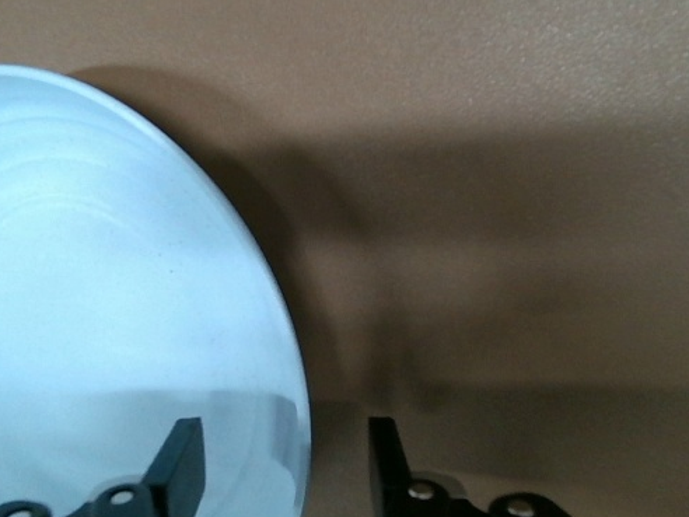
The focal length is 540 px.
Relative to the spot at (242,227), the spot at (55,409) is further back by 61 millimetres.
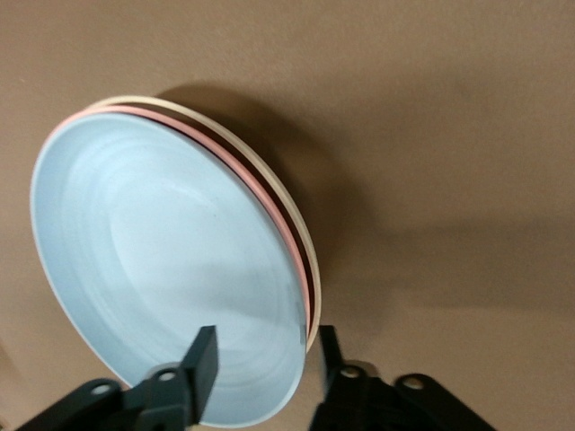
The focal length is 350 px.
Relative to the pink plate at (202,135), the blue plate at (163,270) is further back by 78 millimetres.
